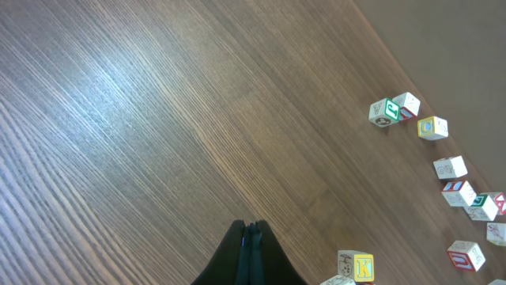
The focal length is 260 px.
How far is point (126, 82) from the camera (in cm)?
27.8
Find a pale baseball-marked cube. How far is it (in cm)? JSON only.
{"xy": [464, 252], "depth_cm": 37.6}
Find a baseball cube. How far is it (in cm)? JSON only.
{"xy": [408, 102], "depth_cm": 40.1}
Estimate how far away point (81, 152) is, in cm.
24.7
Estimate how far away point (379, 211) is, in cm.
36.6
